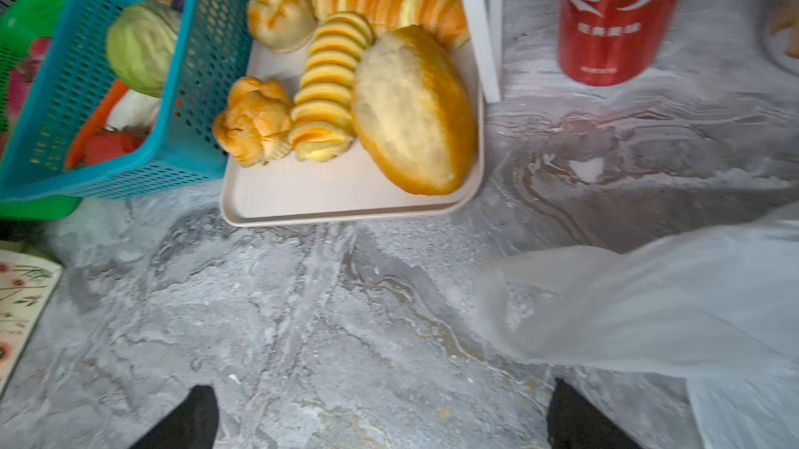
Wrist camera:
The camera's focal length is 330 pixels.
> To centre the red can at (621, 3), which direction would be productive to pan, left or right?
right
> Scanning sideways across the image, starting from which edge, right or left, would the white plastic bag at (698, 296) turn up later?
left
